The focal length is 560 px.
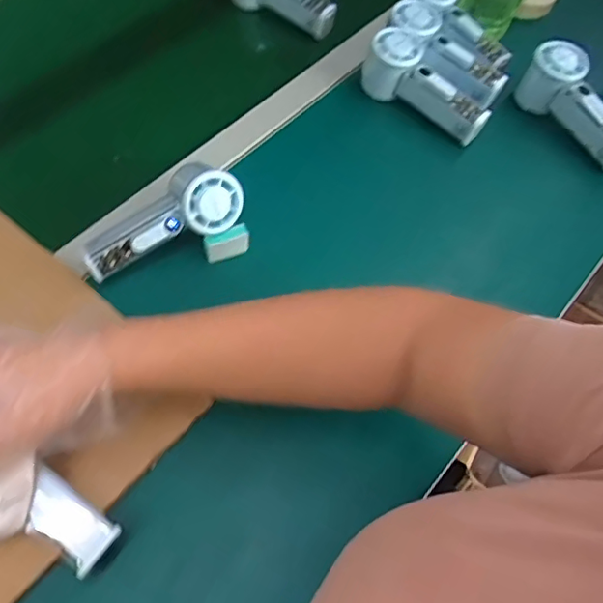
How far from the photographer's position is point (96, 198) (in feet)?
4.018

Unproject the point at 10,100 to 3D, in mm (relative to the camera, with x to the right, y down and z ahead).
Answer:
(-598, -413, 1109)

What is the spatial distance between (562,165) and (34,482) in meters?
0.675

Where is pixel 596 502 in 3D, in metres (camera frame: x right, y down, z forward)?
(0.121, 0.083, 0.243)

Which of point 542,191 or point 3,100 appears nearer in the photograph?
point 542,191

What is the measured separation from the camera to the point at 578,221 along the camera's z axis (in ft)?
2.654

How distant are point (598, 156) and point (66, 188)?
1025 millimetres

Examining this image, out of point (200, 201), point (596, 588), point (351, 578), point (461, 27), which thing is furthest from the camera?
point (461, 27)

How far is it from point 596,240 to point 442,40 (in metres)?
0.378

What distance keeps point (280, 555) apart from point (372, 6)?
2.862 ft

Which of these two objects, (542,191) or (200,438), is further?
(542,191)

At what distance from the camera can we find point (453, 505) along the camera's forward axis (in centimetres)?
29.3

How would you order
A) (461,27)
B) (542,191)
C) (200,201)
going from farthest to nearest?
(542,191) > (461,27) > (200,201)

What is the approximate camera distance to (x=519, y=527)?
254 mm

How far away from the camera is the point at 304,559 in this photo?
0.466 m

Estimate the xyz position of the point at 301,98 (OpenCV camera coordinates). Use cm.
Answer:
(-0.1, -28.2, 79.1)

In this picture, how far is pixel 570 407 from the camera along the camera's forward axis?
294 mm

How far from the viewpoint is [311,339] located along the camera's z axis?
36.9cm

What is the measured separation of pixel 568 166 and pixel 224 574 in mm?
606

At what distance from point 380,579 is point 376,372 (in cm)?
12.9

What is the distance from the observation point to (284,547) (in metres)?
0.466

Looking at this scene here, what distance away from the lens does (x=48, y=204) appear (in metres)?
1.240

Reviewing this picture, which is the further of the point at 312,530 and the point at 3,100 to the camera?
the point at 3,100
